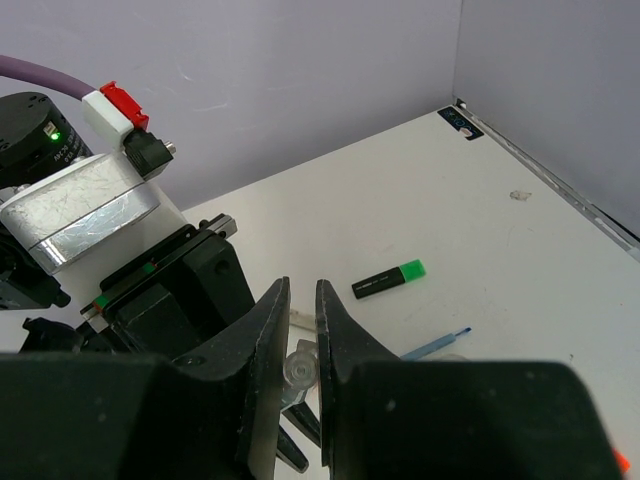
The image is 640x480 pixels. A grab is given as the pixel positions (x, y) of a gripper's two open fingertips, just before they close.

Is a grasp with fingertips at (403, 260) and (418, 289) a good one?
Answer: Yes

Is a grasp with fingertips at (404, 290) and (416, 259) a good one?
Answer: No

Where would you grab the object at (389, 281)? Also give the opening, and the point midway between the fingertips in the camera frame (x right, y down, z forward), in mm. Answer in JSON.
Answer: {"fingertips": [[383, 269], [395, 295]], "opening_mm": 43, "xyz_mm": [94, 49, 533]}

